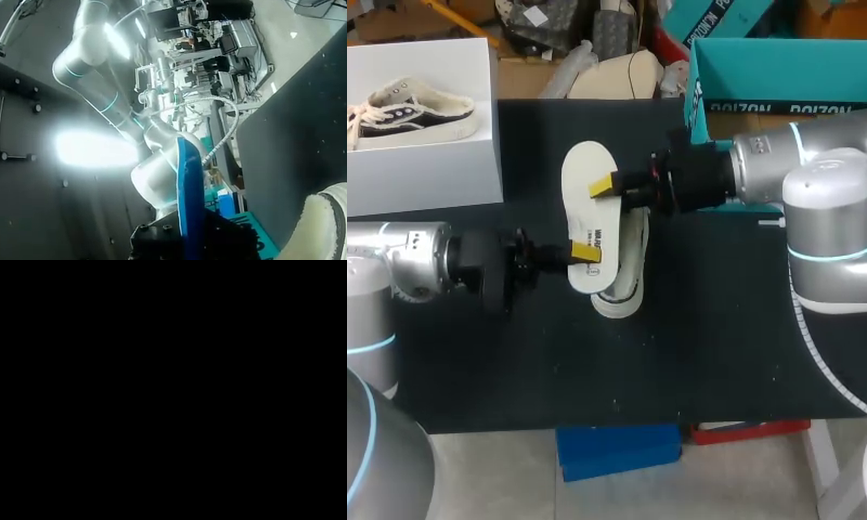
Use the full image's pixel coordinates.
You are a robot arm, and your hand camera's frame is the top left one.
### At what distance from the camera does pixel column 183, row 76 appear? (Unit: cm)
approx. 376.1 cm

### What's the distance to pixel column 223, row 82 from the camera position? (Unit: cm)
approx. 293.2 cm

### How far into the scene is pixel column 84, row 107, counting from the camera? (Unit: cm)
approx. 290.9 cm

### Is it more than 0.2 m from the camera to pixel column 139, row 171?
yes

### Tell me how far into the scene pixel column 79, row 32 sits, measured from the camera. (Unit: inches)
approx. 15.7 in

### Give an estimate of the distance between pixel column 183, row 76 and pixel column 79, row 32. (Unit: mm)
approx. 3520 mm

